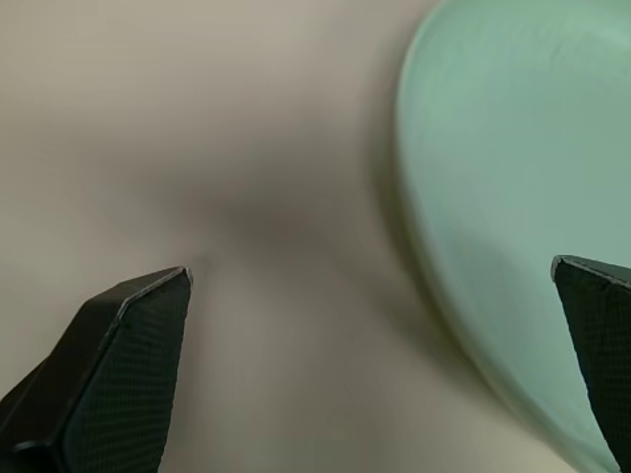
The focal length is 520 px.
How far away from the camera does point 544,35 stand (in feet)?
0.621

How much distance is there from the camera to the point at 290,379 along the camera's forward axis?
0.374 ft

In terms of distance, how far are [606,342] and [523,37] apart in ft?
0.448

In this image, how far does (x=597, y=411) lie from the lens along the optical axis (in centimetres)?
8.5

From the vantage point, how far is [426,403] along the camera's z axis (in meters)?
0.118

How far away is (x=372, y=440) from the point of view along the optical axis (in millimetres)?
111

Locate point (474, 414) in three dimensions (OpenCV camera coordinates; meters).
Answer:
(0.037, 0.041, 0.118)

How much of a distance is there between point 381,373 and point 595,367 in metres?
0.048

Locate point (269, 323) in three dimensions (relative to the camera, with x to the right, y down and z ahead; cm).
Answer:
(-1.0, 2.0, 11.9)

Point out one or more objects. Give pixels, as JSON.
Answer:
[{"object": "green plate", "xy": [569, 198]}]

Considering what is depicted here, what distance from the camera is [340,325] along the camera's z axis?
0.123 meters

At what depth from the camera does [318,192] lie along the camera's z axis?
13.9 centimetres

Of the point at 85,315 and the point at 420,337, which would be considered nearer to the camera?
the point at 85,315

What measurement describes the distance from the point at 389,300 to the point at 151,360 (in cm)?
6.6

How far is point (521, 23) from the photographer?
18.6cm

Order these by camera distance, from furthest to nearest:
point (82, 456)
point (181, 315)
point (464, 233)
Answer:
point (464, 233)
point (181, 315)
point (82, 456)

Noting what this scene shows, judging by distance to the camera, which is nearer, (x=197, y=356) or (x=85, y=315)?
(x=85, y=315)

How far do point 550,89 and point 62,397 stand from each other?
0.182m
